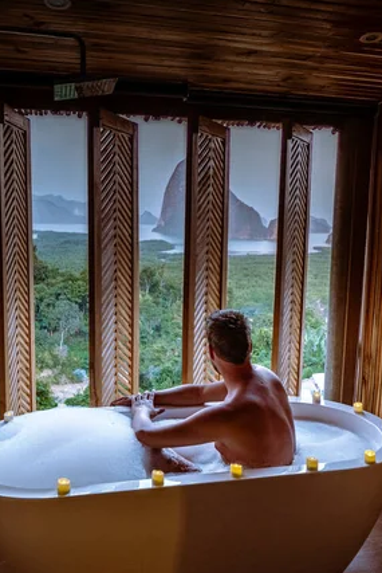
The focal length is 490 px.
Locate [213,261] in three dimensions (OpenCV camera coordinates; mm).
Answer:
(139, -155, 3002)

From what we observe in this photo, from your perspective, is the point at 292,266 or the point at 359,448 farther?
the point at 292,266

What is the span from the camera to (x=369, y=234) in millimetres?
3064

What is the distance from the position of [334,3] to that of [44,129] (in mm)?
4104

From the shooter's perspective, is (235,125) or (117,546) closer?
(117,546)

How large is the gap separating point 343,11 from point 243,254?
401 centimetres

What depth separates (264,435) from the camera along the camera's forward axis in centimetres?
208

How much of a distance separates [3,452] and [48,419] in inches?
12.2

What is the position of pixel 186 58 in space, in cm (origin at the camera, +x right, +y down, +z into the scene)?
(-2, -108, 235)

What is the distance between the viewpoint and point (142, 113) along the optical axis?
2824mm

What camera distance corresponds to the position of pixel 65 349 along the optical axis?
5.91 meters

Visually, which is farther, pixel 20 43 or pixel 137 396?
pixel 137 396

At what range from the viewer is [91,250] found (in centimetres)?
278

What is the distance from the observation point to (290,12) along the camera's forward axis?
1.87 meters

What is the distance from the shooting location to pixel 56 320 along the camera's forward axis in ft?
19.3

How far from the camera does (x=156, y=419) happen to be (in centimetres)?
251

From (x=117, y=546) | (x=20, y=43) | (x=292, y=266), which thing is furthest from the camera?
(x=292, y=266)

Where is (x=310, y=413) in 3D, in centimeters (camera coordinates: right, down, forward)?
(64, 69, 263)

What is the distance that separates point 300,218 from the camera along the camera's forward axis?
10.1ft

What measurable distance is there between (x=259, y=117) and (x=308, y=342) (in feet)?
13.8

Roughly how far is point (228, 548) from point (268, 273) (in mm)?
4304

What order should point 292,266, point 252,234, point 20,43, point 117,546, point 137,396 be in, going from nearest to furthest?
1. point 117,546
2. point 20,43
3. point 137,396
4. point 292,266
5. point 252,234

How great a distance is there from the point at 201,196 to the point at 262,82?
70cm
